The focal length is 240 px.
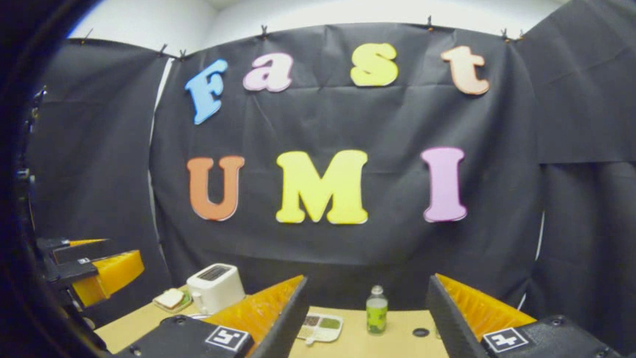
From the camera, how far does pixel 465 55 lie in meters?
0.778

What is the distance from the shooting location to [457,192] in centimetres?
75.7

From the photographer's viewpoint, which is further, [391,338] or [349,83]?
[349,83]

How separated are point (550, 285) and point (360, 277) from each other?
0.788 metres

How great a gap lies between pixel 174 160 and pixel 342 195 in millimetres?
794

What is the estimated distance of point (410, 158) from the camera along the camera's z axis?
2.694 feet

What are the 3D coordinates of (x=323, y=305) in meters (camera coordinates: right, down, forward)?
(-0.003, 0.586, 0.856)

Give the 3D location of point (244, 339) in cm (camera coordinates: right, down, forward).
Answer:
(-3.3, 6.8, 7.0)

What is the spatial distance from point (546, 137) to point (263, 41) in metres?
1.424

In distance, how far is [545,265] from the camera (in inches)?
21.24

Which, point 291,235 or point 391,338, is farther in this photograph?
point 291,235

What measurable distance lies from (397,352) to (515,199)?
0.771 meters

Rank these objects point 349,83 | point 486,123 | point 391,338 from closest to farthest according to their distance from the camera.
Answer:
point 391,338 → point 486,123 → point 349,83

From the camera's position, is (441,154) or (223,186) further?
(223,186)

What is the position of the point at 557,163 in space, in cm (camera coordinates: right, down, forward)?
(87.6, -8.2, 54.1)

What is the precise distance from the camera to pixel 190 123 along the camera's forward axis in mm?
989

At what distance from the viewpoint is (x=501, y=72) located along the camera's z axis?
2.353ft

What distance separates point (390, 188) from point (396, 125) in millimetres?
274

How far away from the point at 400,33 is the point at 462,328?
120.0 centimetres

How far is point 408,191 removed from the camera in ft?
2.662

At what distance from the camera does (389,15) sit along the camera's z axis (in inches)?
36.36

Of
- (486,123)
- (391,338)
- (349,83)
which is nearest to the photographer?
(391,338)

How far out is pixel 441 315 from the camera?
95mm
